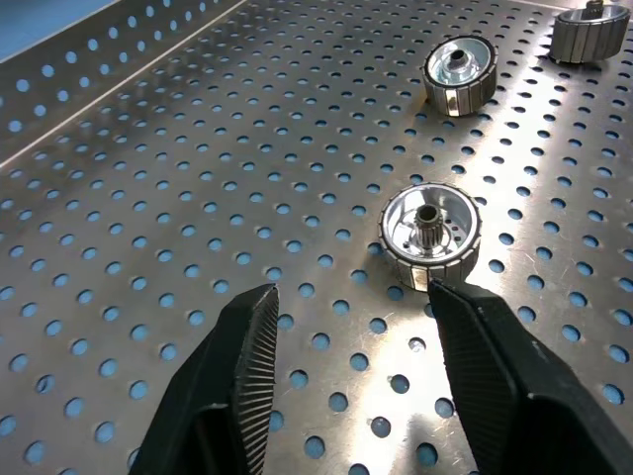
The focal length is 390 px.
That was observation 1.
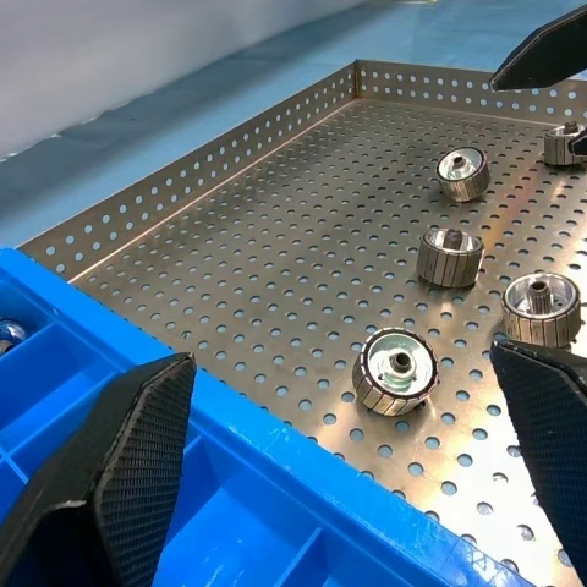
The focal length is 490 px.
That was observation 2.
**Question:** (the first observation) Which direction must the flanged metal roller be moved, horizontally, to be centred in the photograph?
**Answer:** Left.

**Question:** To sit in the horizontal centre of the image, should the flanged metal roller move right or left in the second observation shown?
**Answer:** Left.

